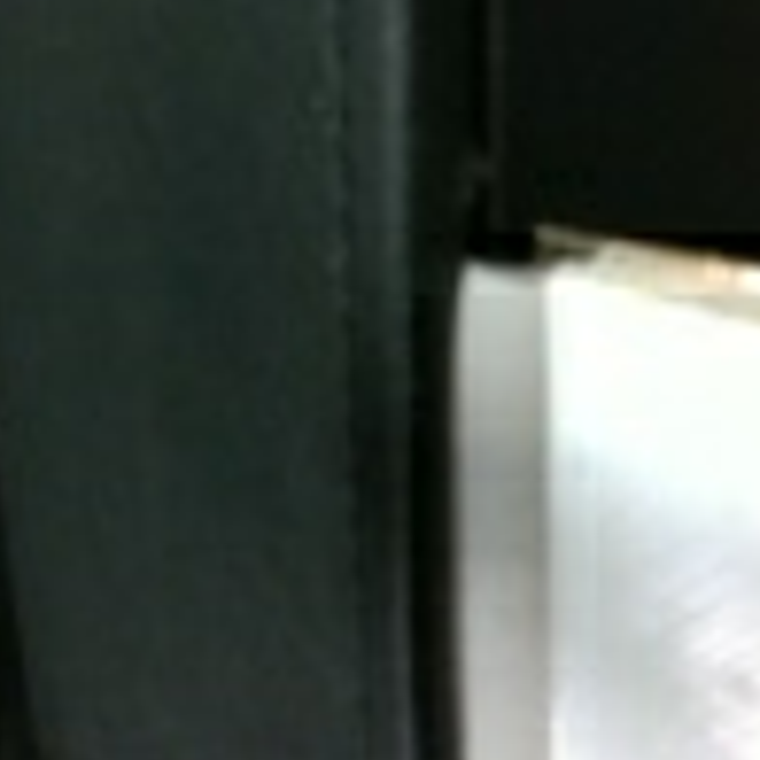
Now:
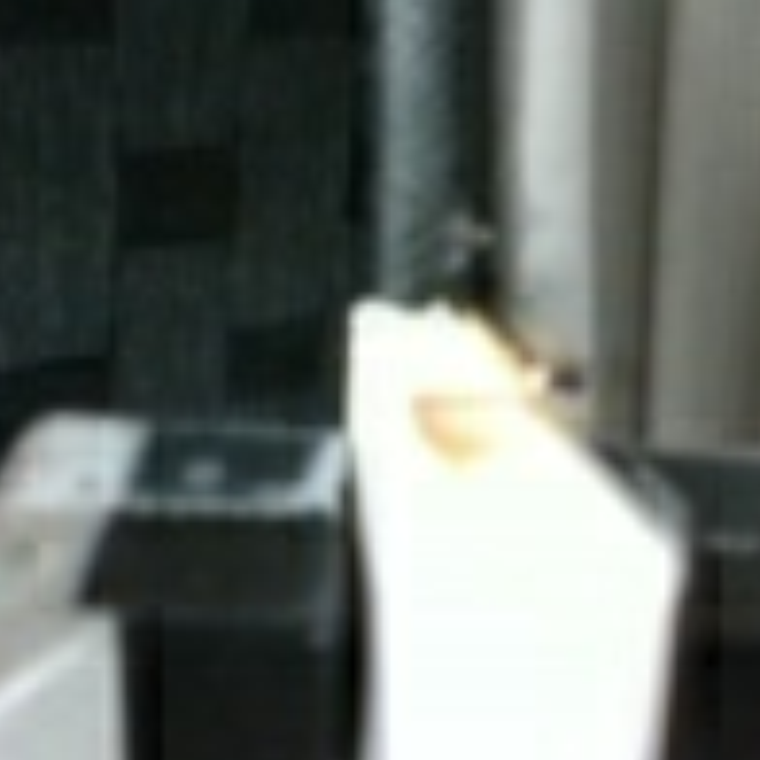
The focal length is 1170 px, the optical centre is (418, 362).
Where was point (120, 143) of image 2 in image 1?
out of view
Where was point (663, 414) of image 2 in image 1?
hidden
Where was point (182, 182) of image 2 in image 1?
out of view
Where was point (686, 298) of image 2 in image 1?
hidden
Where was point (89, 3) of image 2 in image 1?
out of view
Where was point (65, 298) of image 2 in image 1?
out of view
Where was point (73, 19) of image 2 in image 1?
out of view
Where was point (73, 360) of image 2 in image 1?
out of view
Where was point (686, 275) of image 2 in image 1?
hidden
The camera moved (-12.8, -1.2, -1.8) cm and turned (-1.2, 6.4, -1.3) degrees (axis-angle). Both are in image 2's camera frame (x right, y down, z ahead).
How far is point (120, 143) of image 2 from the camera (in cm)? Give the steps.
Same point in image 1: out of view, so can't triangulate
Depth ≈ 31.6 cm
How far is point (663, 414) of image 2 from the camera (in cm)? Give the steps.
Same point in image 1: hidden, so can't triangulate
Depth ≈ 24.8 cm
